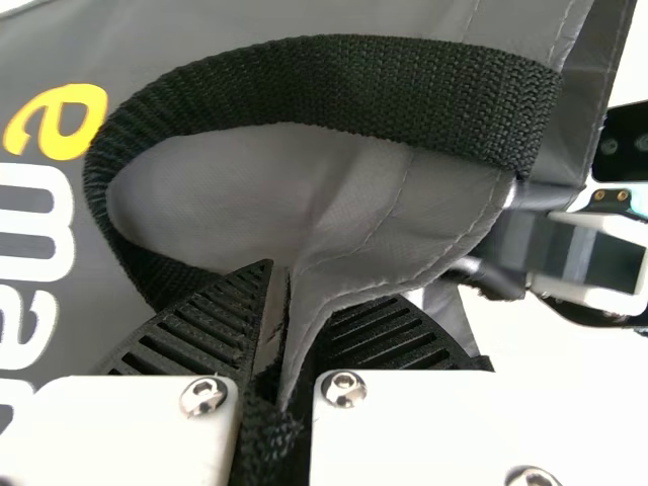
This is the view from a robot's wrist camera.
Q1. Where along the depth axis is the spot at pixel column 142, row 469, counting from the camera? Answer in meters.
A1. Close to 0.061 m.

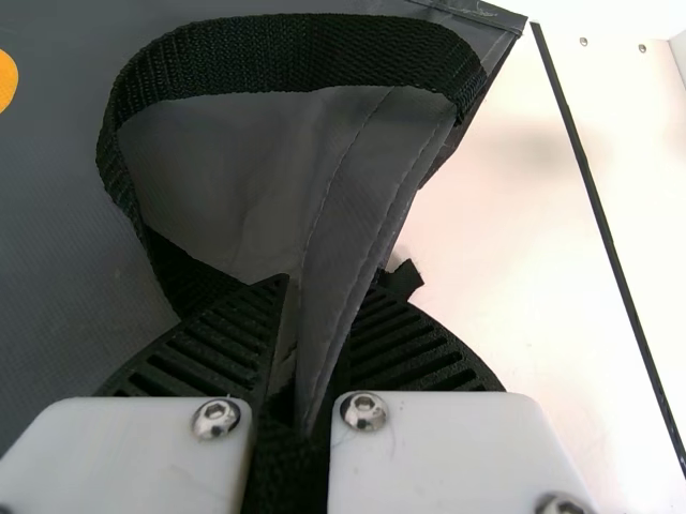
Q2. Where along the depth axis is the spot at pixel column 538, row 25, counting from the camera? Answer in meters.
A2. Close to 0.525 m.

